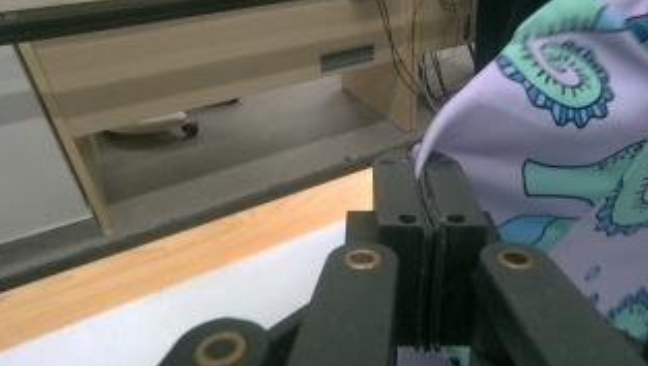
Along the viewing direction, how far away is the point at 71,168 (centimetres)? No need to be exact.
It's about 133 cm away.
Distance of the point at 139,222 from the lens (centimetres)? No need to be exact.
Somewhere near 149 cm.
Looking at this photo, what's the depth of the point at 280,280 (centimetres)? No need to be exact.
About 41 cm.
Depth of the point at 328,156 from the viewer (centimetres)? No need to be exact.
Close to 172 cm.
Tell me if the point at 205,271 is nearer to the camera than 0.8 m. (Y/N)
Y
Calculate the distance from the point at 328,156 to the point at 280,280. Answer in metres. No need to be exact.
Somewhere around 1.33 m.
